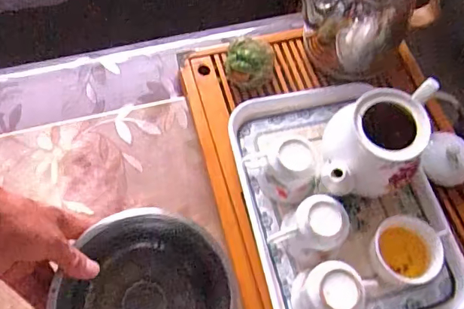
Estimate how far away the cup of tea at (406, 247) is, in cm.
53.1
